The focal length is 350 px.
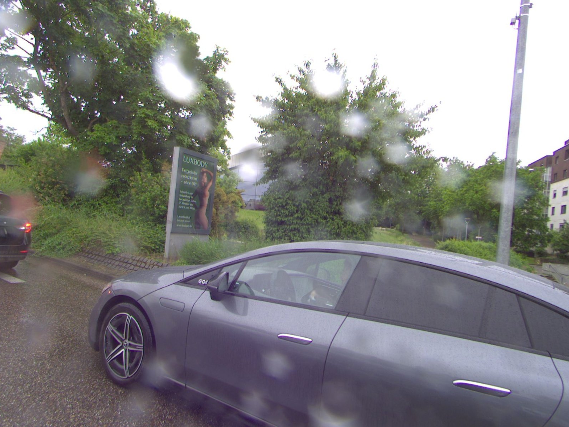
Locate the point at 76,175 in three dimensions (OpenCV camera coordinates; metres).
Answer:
(-6.86, -1.21, 11.26)

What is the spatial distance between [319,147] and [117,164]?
7240 mm

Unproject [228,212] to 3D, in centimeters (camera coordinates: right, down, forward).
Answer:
(-166, -3, 1028)

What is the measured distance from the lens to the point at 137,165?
10.9m

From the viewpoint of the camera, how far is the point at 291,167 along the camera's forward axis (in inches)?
328

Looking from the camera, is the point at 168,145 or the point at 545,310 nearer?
the point at 545,310

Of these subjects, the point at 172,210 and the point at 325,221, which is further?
the point at 172,210

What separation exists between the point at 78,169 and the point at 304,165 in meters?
7.82

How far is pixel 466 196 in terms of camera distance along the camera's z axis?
133 feet

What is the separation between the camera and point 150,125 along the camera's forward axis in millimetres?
9640

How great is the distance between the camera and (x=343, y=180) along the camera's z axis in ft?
24.2

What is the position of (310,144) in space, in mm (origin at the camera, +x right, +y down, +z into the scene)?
(505, -1285, 6886)

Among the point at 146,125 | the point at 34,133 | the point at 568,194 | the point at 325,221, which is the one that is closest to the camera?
the point at 325,221

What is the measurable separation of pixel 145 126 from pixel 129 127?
1382 millimetres

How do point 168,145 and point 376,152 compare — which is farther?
point 168,145

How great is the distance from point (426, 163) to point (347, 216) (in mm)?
1852

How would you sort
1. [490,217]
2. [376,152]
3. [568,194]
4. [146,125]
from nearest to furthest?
[376,152]
[146,125]
[490,217]
[568,194]

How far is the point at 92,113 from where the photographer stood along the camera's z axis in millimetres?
11415

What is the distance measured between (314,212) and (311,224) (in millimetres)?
251

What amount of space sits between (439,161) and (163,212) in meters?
6.90

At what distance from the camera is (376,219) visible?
8.34m

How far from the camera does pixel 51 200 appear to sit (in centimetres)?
1097

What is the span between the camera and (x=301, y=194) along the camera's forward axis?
7.42 metres
